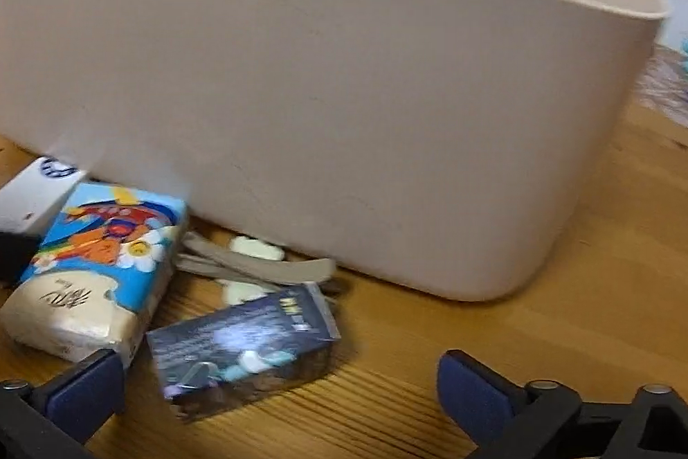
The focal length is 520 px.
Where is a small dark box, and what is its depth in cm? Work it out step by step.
Location: (231, 357)
Edge pixels: (160, 379), (335, 324)
Size in pixels = √((335 − 160)² + (379 − 324)²) = 183 px
True size ≈ 5.1 cm
Depth = focal length × true size ÷ size in pixels = 520 × 5.1 ÷ 183 = 14.5 cm
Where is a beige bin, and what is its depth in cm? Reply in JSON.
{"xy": [381, 73], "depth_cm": 11.7}
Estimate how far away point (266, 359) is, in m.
0.14
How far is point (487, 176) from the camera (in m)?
0.13
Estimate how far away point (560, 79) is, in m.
0.10
